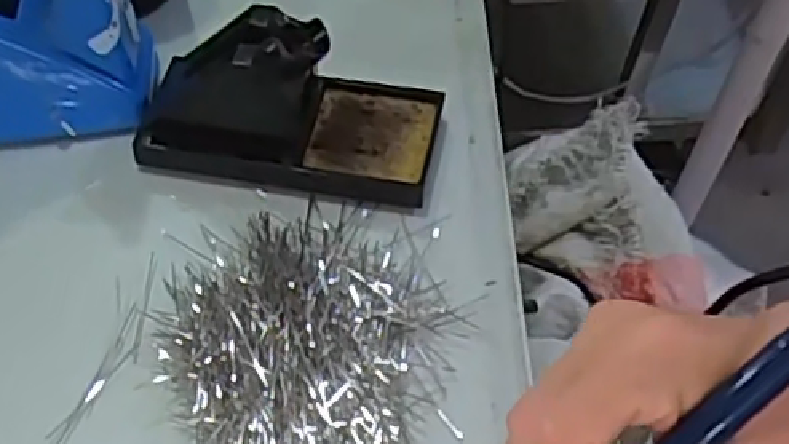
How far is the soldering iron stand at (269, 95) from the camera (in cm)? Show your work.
Edges: (159, 83), (439, 130)
Actual size: about 14.9 cm
Size in pixels = sqrt((439 - 159)^2 + (130 - 83)^2) = 284 px
Focal length: about 900 px
Distance from the camera = focal length * actual size / size in pixels = 900 * 14.9 / 284 = 47.2 cm
